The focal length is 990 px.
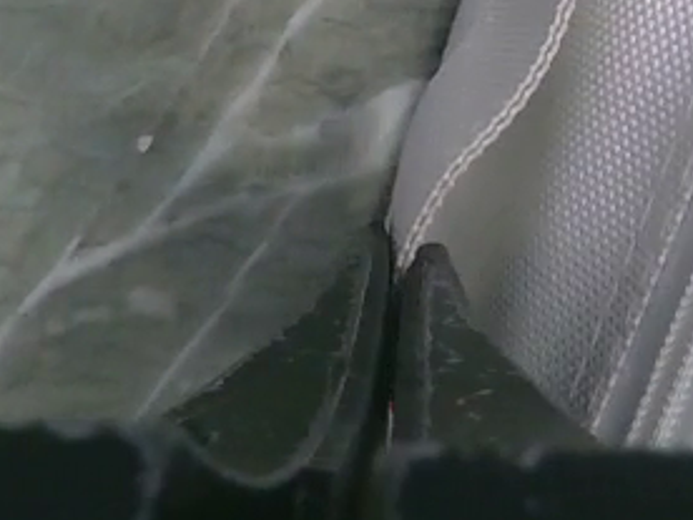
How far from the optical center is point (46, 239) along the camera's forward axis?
0.547 feet

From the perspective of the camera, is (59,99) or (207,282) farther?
(207,282)

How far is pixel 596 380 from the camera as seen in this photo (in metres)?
0.126

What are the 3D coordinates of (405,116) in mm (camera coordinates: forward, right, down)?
(187, 11, -27)

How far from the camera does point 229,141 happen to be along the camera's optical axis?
0.569 feet

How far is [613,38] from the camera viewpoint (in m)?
0.125

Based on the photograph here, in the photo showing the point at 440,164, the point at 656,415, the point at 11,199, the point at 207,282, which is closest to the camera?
the point at 656,415

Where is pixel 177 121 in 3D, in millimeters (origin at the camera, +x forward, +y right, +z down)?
(168, -28, -24)

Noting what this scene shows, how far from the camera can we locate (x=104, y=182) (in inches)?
6.58

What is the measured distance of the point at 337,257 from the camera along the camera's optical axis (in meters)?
0.192

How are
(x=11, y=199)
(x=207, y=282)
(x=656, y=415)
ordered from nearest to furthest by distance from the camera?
(x=656, y=415) < (x=11, y=199) < (x=207, y=282)

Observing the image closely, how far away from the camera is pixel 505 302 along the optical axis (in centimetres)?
14.2

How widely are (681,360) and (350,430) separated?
0.051 metres

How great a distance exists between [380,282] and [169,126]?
0.063m

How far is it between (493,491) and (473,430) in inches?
1.83

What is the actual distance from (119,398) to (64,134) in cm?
5.0

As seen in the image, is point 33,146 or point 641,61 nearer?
point 641,61

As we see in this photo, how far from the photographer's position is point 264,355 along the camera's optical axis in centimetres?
10.0

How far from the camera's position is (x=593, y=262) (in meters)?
0.128

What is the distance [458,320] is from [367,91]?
0.082m

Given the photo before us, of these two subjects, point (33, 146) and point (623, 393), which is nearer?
point (623, 393)

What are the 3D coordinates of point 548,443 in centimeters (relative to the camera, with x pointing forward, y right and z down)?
(7.7, 1.6, 1.4)

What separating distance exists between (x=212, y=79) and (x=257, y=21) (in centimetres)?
1.3
